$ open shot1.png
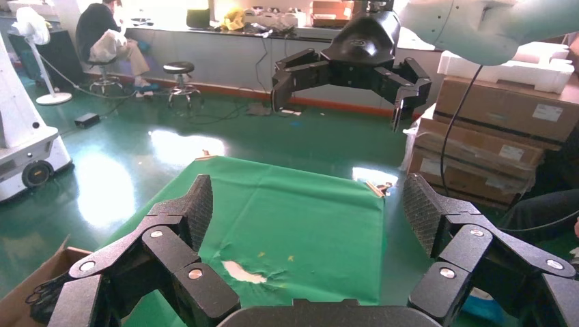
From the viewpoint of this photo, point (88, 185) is 2.16m away.
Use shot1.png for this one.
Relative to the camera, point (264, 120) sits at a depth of 3.15m.
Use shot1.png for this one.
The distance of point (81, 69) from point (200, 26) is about 1.76m.
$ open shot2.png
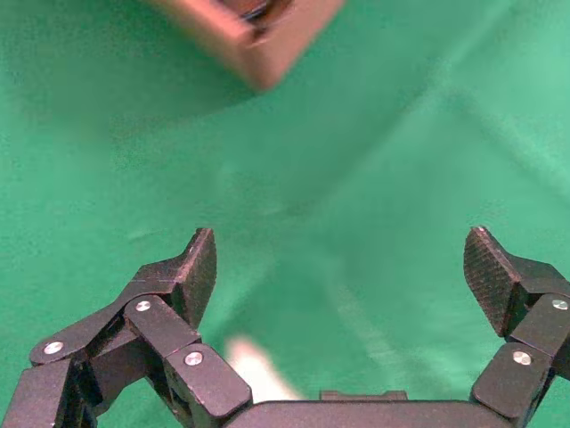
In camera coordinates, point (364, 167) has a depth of 0.22m.
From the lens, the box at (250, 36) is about 0.18m away.
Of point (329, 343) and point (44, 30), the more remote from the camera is point (44, 30).
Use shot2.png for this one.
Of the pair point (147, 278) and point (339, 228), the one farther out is point (339, 228).
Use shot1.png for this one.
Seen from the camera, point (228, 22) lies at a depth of 3.18m.
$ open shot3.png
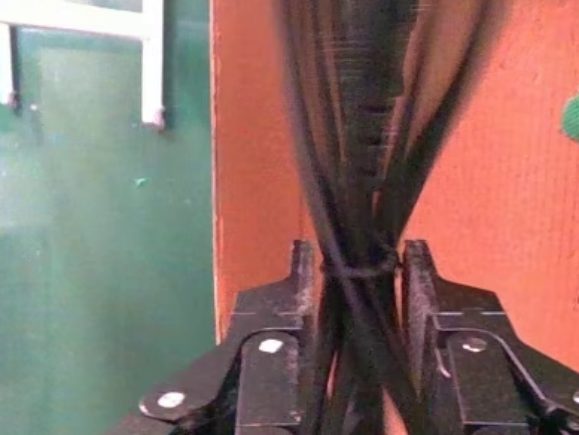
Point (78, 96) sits 0.46m from the camera.
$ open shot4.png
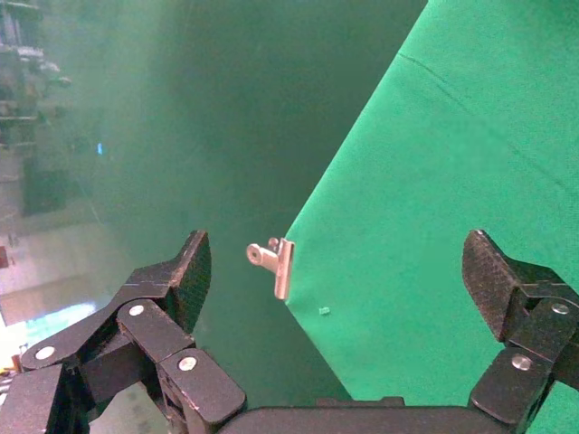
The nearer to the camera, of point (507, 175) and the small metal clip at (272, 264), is point (507, 175).
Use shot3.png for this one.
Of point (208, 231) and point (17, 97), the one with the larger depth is point (17, 97).
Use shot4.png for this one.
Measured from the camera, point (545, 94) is 0.23m away.
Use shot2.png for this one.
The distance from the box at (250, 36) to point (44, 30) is 0.16m.
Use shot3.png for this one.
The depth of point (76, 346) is 0.52m.
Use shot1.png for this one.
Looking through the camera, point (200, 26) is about 3.35m away.
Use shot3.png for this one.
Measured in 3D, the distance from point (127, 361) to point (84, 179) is 0.13m.
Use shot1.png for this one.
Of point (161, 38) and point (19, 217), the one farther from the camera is point (161, 38).
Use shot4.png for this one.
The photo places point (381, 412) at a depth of 0.07m.
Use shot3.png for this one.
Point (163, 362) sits 0.43m from the camera.
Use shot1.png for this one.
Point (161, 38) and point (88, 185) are 2.24m apart.
